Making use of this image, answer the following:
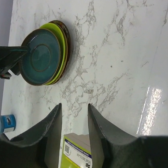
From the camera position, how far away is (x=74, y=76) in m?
0.351

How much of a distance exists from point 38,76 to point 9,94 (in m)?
0.294

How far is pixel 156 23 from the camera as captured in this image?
0.771 ft

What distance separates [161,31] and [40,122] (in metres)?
0.217

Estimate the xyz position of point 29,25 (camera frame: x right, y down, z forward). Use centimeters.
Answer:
(-17.5, -18.9, 50.0)

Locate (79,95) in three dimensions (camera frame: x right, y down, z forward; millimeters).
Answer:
(-11, 25, 341)

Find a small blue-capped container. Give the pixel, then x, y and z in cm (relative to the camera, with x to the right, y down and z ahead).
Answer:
(2, 124), at (-28.5, 14.1, 52.8)

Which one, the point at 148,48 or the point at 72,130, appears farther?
the point at 72,130

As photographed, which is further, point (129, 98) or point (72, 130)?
point (72, 130)

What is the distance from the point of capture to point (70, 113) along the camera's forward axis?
0.359 meters

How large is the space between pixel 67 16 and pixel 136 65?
0.219 m

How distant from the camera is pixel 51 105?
0.409m

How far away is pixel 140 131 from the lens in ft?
0.809

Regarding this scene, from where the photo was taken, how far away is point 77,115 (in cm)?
34.3

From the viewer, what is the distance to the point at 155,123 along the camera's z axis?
23.2cm

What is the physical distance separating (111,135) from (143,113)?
0.185m

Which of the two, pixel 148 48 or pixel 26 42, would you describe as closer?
pixel 148 48

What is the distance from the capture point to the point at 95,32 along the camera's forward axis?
314 millimetres
